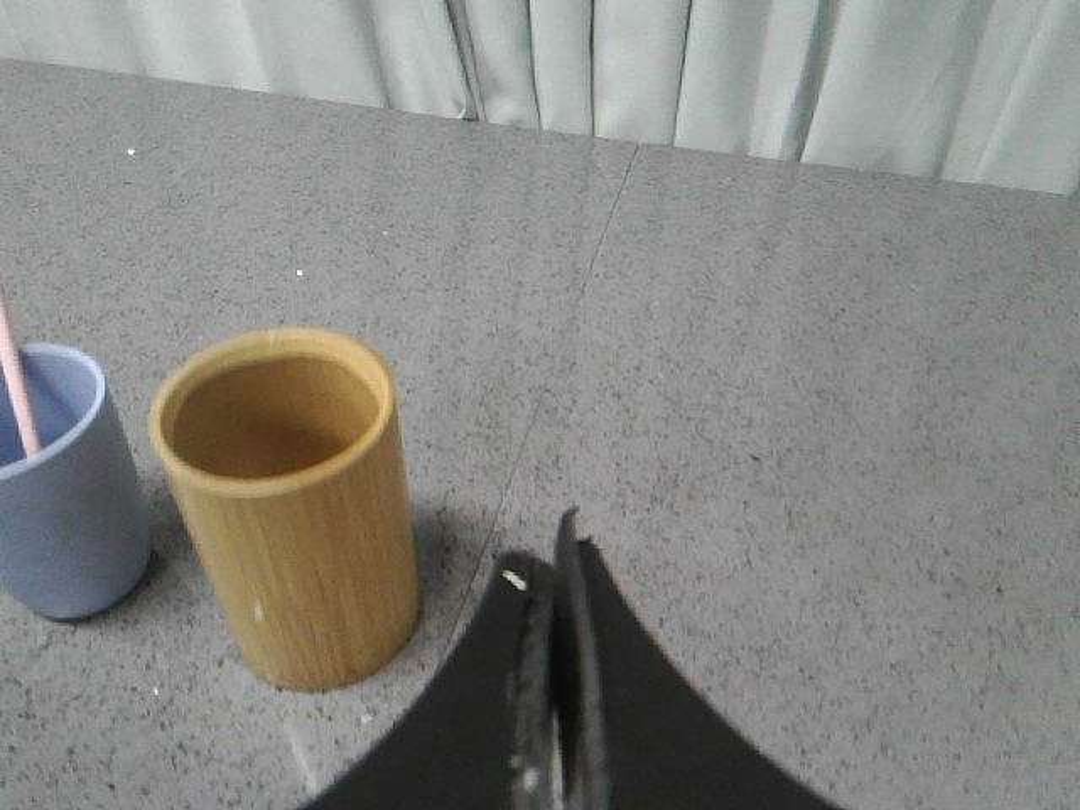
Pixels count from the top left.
(1) Is the cup @ (x=275, y=431)'s width bigger than 0.06 metres? Reply YES or NO.
Solution: YES.
(2) Give me the depth of the cup @ (x=275, y=431). Answer in m.
Solution: About 0.338 metres.
(3) Measure the cup @ (x=275, y=431) for me, longest side. Answer in m.
Solution: About 0.147 metres.
